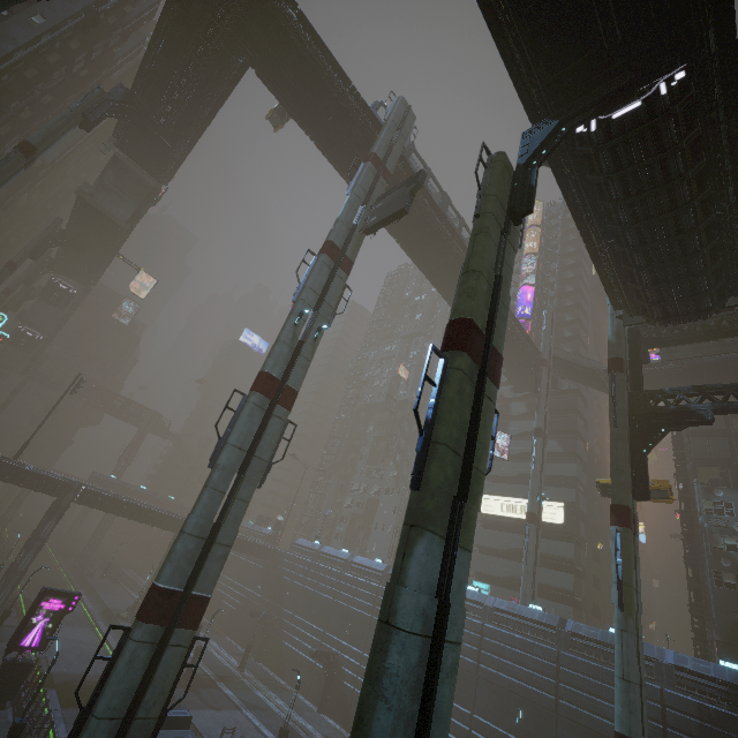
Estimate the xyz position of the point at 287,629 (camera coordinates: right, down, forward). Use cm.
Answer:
(-974, 3116, 4422)

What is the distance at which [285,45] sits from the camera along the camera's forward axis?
25109mm

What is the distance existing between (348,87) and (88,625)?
5934cm

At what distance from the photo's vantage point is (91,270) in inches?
2115

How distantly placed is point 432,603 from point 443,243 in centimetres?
3318

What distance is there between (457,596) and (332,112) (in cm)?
3186

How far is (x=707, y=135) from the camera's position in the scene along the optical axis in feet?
43.1

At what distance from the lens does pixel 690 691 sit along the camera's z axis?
22.4 m

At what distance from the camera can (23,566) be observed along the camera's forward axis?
3497 cm

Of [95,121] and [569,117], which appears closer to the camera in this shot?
[569,117]

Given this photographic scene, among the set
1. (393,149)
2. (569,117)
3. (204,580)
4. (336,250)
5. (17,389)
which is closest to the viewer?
(569,117)

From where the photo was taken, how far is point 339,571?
43844 millimetres

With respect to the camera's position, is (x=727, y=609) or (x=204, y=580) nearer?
(x=204, y=580)

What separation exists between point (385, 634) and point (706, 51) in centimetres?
1869

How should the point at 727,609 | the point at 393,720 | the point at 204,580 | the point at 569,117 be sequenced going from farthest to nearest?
the point at 727,609, the point at 204,580, the point at 569,117, the point at 393,720

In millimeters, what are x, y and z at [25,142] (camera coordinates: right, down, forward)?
(-23867, -15764, 25672)

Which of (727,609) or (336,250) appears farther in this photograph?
(727,609)

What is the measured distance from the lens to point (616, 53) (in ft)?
39.4

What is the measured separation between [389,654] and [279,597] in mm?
49880

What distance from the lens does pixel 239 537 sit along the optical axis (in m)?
49.2

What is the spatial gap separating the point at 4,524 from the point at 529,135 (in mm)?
84931

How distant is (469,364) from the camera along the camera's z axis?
9.55 m

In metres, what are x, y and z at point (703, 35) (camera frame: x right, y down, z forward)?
(10.18, -10.14, 11.21)
